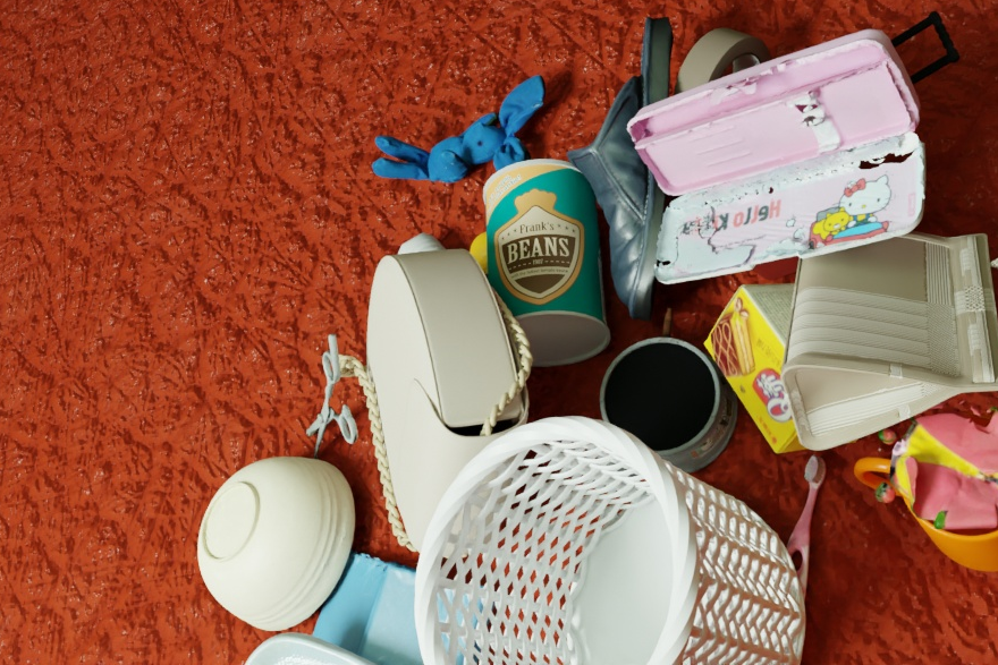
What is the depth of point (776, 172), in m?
0.65
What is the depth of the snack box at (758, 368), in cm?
73.1
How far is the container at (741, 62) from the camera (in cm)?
77.3
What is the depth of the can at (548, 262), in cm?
87.0
